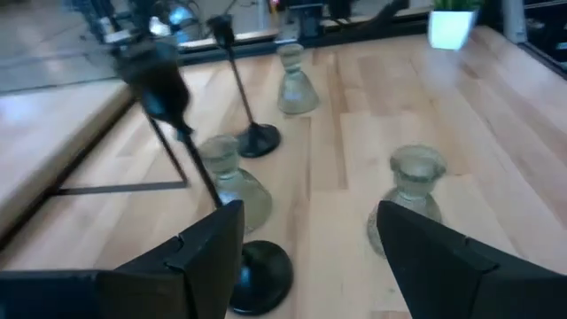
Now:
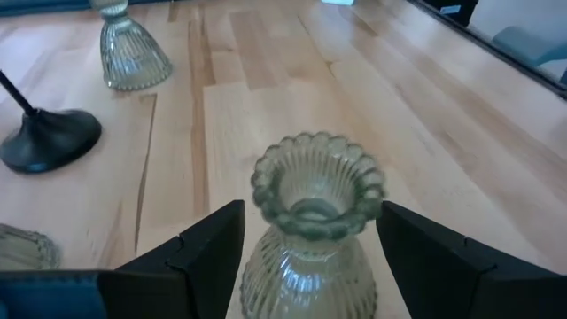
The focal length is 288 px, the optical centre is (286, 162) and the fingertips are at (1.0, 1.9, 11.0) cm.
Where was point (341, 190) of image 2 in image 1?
[429, 171]
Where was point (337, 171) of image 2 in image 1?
[427, 163]
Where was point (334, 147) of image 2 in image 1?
[426, 152]
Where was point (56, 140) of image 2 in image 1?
[260, 142]
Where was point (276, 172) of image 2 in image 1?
[400, 159]
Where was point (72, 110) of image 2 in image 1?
[266, 124]
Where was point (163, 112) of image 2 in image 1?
[316, 129]
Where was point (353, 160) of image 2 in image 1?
[434, 158]
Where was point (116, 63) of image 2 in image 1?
[288, 97]
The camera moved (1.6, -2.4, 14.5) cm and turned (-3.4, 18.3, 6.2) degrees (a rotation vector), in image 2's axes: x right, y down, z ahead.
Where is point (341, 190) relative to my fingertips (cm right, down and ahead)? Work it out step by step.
Match in image 1: (429, 171)
Lens distortion: small
With the camera's turn undone = (429, 171) rotated by (3.4, -18.3, -6.2) degrees = (326, 144)
Shift in y = 144 - 190 = -46 px
Pixels from centre = 144 - 162 = -18 px
Depth = (focal length * move down - pixels from centre * move ahead) / shift = (288 * (-2.4) - (-18) * 14.5) / (-46) = (-691.2 - (-261)) / (-46) = -430.2 / (-46) = 9.4 cm
Right of the camera = (x - centre x) * depth / focal length = (341 - 286) * 9.4 / 288 = 1.8 cm
Down from the camera = (y - centre y) * depth / focal length = (190 - 162) * 9.4 / 288 = 0.9 cm
From the fingertips = (right, down, depth) - fingertips = (1.8, 0.9, 9.4) - (1.0, 1.9, 11.0) = (0.8, -1.0, -1.6) cm
If I closed now, would that point be between the fingertips? maybe
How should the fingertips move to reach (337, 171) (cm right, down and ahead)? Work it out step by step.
Match in image 1: (427, 163)
Lens distortion: small
With the camera's turn undone = (427, 163) rotated by (3.4, -18.3, -6.2) degrees = (324, 137)
Shift in y = 137 - 171 = -34 px
Pixels from centre = 137 - 162 = -25 px
Depth = (focal length * move down - pixels from centre * move ahead) / shift = (288 * (-2.4) - (-25) * 14.5) / (-34) = (-691.2 - (-362.5)) / (-34) = -328.7 / (-34) = 9.7 cm
Right of the camera = (x - centre x) * depth / focal length = (337 - 286) * 9.7 / 288 = 1.7 cm
Down from the camera = (y - centre y) * depth / focal length = (171 - 162) * 9.7 / 288 = 0.3 cm
From the fingertips = (right, down, depth) - fingertips = (1.7, 0.3, 9.7) - (1.0, 1.9, 11.0) = (0.7, -1.6, -1.3) cm
If I closed now, would that point be between the fingertips? no
